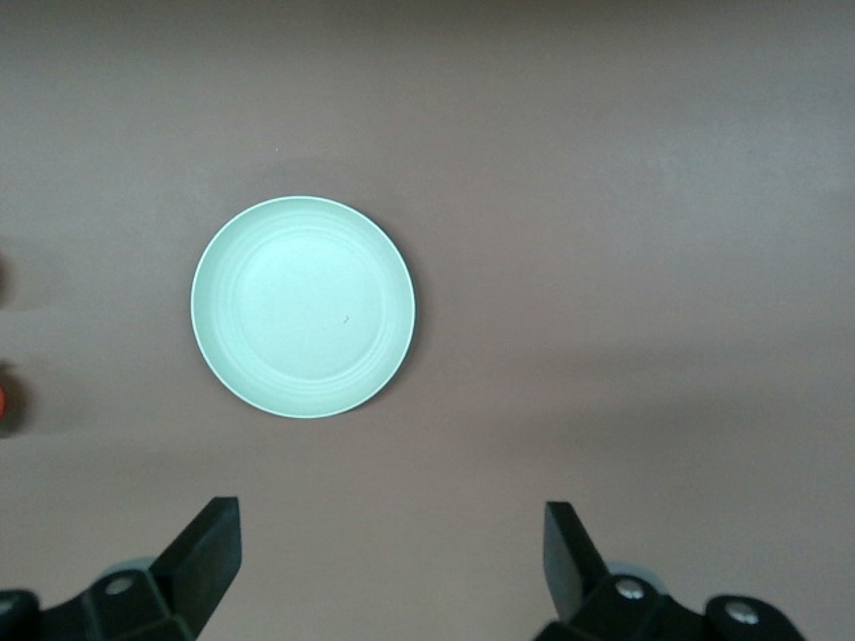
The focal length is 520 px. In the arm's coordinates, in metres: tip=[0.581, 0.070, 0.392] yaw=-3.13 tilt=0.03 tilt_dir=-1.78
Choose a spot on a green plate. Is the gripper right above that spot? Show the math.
Green plate: at (303, 305)
Spot straight below the gripper: (415, 347)
Offset right in the image ≈ -0.115 m
Offset up in the image ≈ 0.047 m
Image right, in the arm's axes = (cos(yaw), sin(yaw)) = (cos(-3.13), sin(-3.13)) = (-1.000, -0.012)
Image up, in the arm's axes = (-sin(yaw), cos(yaw)) = (0.012, -1.000)
Move = offset right × image right + offset up × image up = -0.115 × (-1.000, -0.012) + 0.047 × (0.012, -1.000) = (0.116, -0.046) m
Target = tip + move = (0.581, 0.070) + (0.116, -0.046) = (0.697, 0.024) m
Length of the move = √(0.116² + (-0.046)²) = 0.125 m
Lined up (within 0.02 m)? 0.125 ≥ 0.02, so no
